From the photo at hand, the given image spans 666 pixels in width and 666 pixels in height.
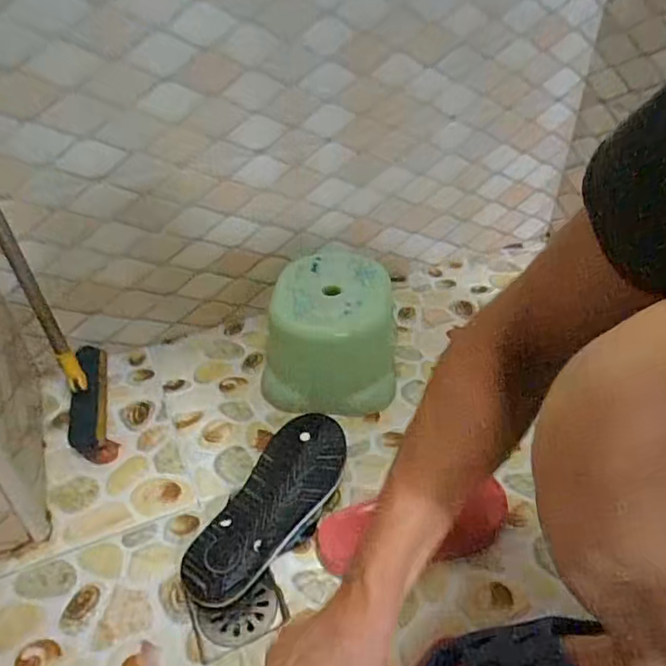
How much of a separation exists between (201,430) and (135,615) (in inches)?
10.21

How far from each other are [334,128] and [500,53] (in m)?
0.30

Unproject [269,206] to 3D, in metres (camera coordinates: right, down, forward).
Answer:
(-0.104, -0.207, 0.891)

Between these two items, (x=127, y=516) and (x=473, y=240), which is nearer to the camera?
(x=127, y=516)

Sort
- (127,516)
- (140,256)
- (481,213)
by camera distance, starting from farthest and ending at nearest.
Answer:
(481,213) > (140,256) > (127,516)

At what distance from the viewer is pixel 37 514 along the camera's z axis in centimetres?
65.3

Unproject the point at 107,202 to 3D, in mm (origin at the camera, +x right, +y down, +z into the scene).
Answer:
(-326, -189, 793)

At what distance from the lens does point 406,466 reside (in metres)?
0.40

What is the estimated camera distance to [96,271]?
83.7 centimetres

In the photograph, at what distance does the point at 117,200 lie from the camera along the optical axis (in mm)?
797

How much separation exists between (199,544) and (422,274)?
0.68m

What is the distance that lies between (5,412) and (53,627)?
0.786 ft

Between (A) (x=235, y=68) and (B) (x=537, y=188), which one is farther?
(B) (x=537, y=188)

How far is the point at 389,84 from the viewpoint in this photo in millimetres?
887

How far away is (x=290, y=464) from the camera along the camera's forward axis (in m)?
0.69

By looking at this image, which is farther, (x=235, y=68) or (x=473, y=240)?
(x=473, y=240)

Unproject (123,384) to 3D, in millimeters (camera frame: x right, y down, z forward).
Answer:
(-332, 82, 869)

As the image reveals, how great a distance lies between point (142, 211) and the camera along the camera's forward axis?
2.683 ft

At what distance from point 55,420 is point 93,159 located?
15.06 inches

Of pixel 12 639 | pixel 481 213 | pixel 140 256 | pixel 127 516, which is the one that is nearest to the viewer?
pixel 12 639

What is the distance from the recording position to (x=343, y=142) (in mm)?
868

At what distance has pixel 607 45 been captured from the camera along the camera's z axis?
989 millimetres

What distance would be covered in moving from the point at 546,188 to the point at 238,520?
3.011ft
